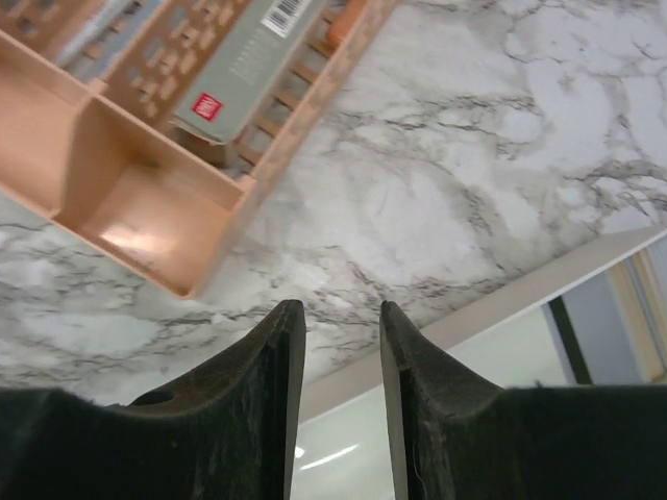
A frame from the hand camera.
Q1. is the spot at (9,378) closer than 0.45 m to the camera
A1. Yes.

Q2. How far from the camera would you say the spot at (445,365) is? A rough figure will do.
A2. Approximately 9 cm.

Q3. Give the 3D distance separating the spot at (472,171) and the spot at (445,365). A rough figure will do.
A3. About 27 cm, straight-line.

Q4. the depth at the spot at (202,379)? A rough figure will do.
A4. 8 cm.

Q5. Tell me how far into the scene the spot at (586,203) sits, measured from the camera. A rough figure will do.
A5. It's roughly 35 cm from the lens.

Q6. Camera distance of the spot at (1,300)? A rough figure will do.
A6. 27 cm.

